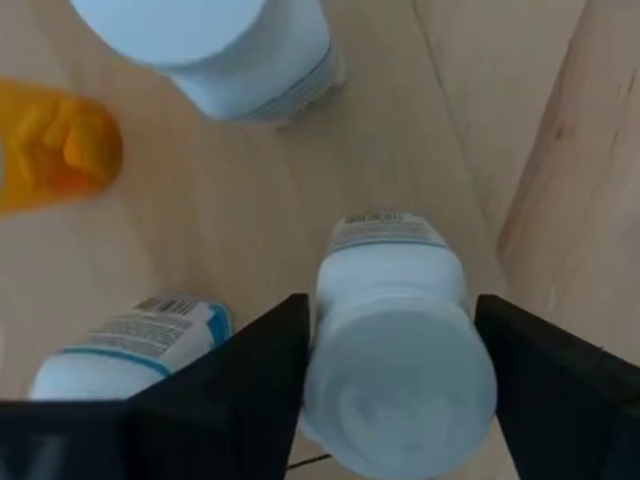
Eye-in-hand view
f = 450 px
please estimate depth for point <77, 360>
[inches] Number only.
5.3
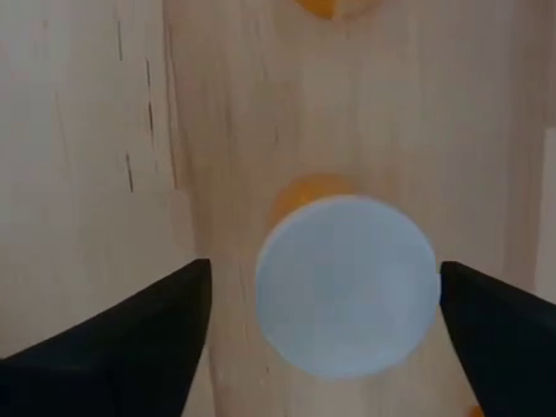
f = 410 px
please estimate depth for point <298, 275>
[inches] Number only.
3.7
